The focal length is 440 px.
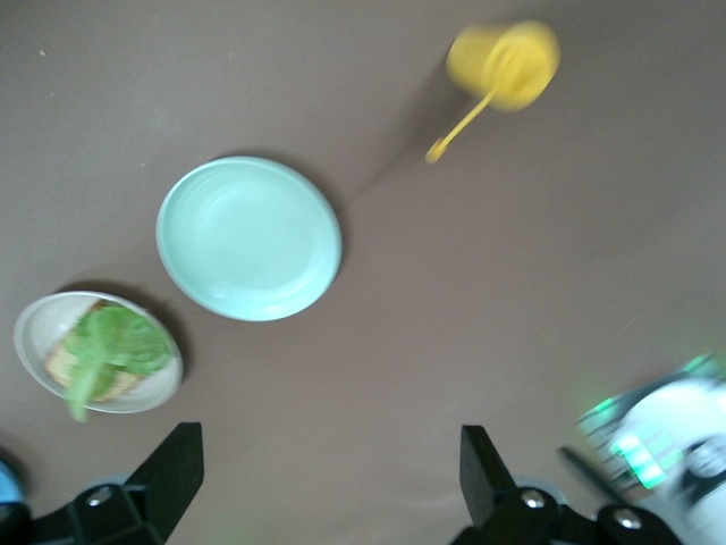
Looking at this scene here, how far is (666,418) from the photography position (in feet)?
1.992

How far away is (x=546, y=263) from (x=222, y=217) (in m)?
0.388

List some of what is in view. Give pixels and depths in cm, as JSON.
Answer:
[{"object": "mint-green plate", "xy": [247, 239], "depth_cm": 50.8}, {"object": "bottle", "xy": [504, 64], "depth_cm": 29.4}]

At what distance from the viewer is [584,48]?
42.0 centimetres

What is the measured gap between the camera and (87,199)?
19.19 inches

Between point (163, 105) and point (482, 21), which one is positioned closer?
point (482, 21)

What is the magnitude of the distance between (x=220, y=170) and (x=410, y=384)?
386 mm

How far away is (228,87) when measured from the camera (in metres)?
0.433

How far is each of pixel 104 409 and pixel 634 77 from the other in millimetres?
766

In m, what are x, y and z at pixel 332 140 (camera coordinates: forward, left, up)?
(0.461, 0.035, 0.141)

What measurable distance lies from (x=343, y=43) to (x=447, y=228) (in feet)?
0.740

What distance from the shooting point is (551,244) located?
0.526 metres

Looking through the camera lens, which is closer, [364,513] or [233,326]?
[233,326]

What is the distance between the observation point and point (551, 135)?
18.17 inches

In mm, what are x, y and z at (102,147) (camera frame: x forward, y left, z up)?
(459, 278, 134)

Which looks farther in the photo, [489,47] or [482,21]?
[482,21]

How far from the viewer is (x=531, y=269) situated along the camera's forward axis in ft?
1.780

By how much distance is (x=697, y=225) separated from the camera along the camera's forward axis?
51.6cm
